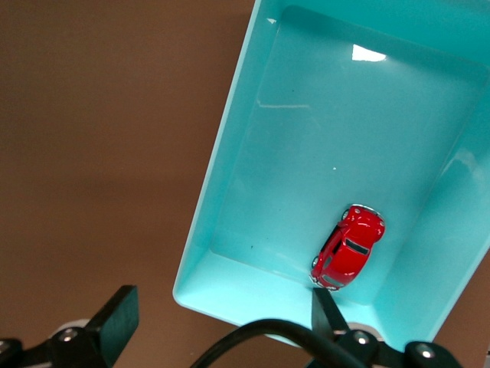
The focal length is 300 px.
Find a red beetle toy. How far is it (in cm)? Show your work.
Location: (342, 257)
Edge pixels: (329, 237), (366, 260)
Size in pixels = √((366 − 329)² + (260 − 237)²) = 44 px
Physical size ≈ 4.6 cm
Depth = focal length × physical size / size in pixels = 300 × 4.6 / 44 = 31.4 cm
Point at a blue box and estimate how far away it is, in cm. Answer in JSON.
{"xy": [357, 103], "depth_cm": 31.8}
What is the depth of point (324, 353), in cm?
9.0
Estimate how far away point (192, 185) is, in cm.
35.4
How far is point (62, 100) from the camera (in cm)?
34.6
